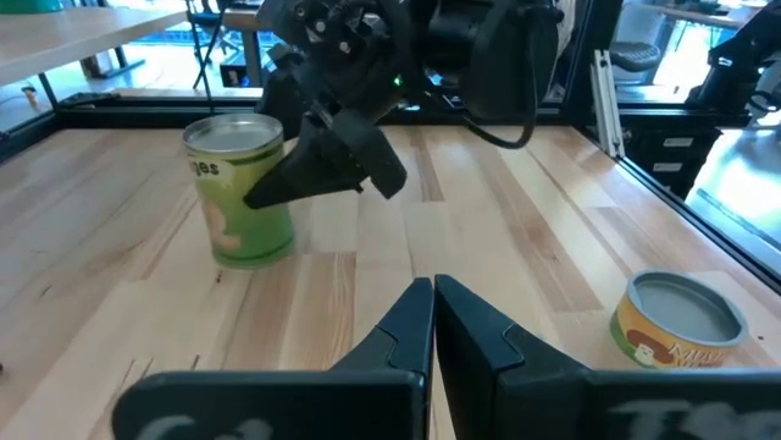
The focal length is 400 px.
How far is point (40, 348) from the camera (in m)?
0.237
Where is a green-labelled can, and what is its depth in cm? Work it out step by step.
Position in the image: (232, 141)
Edges: (230, 115), (248, 267)
Size in pixels = sqrt((248 - 230)^2 + (267 - 115)^2) = 153 px
Actual size ≈ 11.3 cm
Distance = focal length * actual size / size in pixels = 400 * 11.3 / 153 = 29.5 cm
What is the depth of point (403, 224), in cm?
36.0
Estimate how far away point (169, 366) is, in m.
0.230
